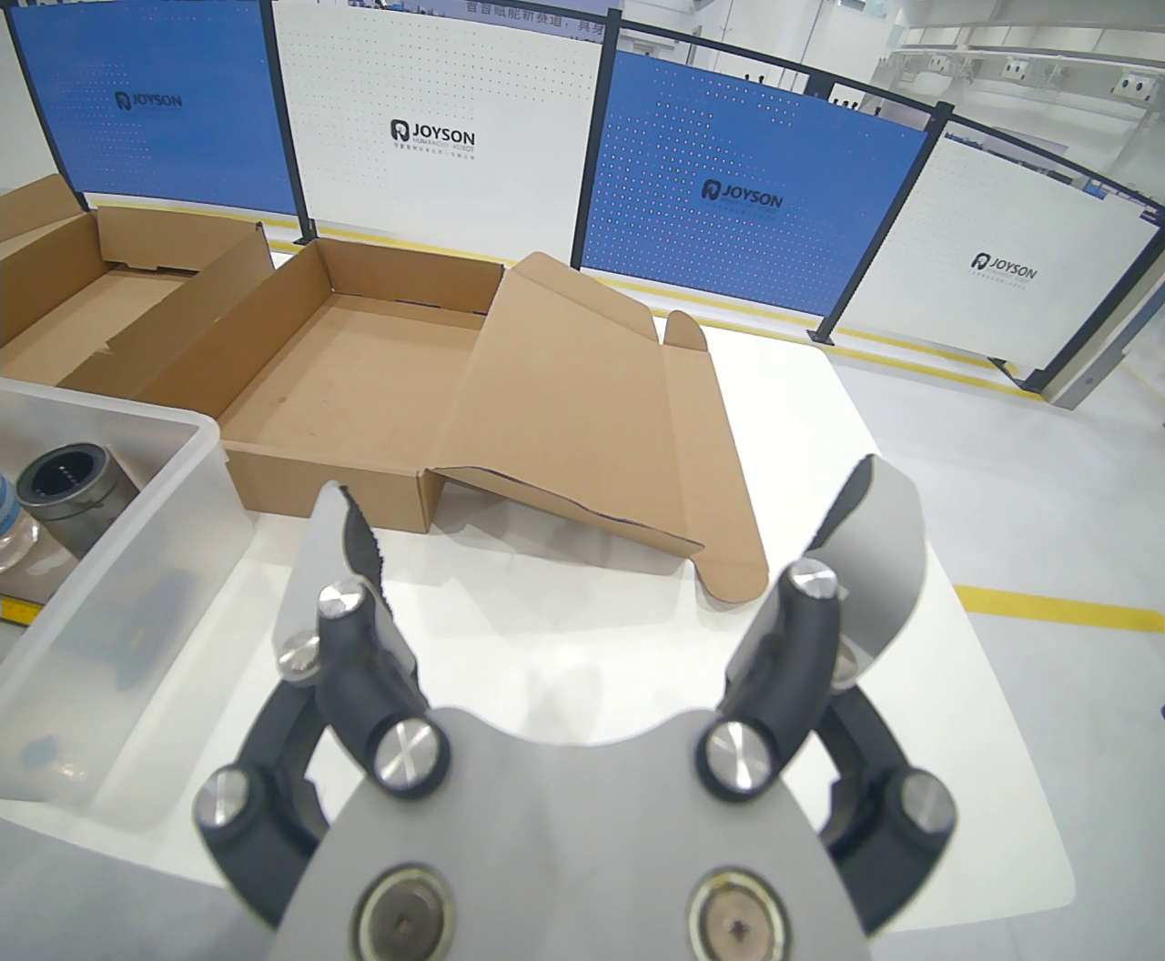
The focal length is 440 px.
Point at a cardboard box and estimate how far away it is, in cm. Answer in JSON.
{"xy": [361, 369], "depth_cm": 42.6}
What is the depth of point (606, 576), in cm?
31.4
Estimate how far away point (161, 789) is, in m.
0.193
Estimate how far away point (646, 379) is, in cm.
46.5
